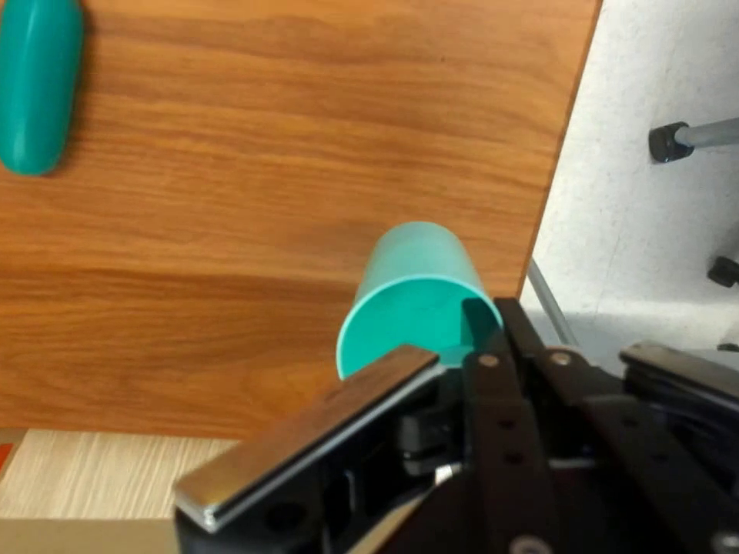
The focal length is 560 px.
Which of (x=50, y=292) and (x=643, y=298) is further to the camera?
(x=643, y=298)

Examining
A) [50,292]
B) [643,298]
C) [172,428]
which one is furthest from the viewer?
[643,298]

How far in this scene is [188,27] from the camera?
0.730ft

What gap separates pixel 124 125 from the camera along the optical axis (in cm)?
23.7

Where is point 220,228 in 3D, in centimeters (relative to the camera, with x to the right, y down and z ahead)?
(-6.6, -2.2, 25.7)

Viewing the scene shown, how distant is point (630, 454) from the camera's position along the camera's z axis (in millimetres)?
92

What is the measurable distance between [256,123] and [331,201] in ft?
0.15

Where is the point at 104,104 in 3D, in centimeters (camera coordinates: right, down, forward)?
(-10.6, -6.9, 23.3)

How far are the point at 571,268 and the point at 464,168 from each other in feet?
3.28

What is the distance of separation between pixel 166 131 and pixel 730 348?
1.40 m

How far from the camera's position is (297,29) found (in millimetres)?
224

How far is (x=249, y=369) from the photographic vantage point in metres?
0.29

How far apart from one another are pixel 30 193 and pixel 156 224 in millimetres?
51

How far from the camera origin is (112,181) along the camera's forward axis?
0.25 meters

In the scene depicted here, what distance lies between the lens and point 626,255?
116.0 centimetres

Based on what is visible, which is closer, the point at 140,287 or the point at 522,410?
the point at 522,410

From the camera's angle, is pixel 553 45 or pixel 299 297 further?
pixel 299 297

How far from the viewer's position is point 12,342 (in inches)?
10.85

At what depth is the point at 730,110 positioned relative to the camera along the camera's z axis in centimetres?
104.0

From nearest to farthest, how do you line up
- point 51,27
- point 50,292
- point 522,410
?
point 522,410 < point 51,27 < point 50,292

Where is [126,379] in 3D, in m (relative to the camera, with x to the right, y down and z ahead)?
(-0.120, 0.051, 0.287)

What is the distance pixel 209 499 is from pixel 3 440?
26.7 cm
